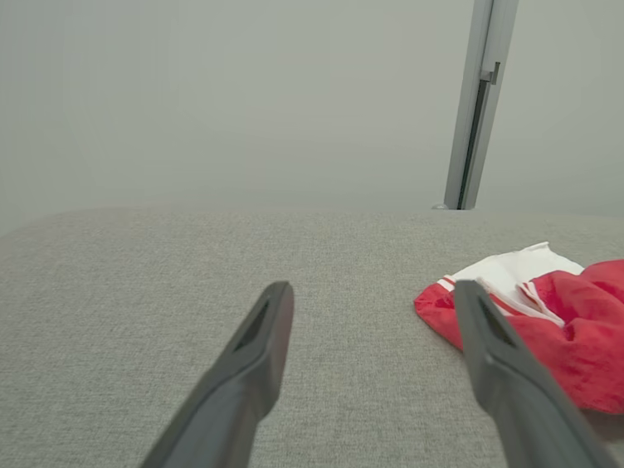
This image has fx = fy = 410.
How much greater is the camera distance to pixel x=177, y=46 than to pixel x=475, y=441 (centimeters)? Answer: 53.4
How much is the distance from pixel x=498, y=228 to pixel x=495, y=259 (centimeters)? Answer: 9.7
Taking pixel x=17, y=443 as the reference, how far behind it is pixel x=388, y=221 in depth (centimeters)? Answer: 21.5
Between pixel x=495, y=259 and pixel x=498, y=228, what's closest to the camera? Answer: pixel x=495, y=259
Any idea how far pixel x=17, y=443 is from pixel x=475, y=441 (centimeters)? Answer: 22.5
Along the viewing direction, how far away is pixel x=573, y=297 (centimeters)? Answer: 21.6
